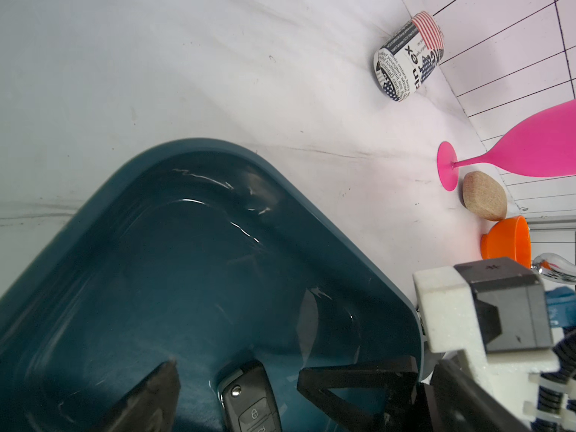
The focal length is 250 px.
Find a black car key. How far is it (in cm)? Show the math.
Pixel: (246, 396)
Opposite edges: (224, 415), (275, 402)
Size in pixels = √((275 − 224)² + (415 − 402)²) = 53 px
True size ≈ 3.4 cm
Distance from the camera = focal length × true size / size in pixels = 250 × 3.4 / 53 = 16.0 cm
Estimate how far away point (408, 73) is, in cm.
27.7
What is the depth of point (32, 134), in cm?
12.0
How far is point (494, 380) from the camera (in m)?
0.101
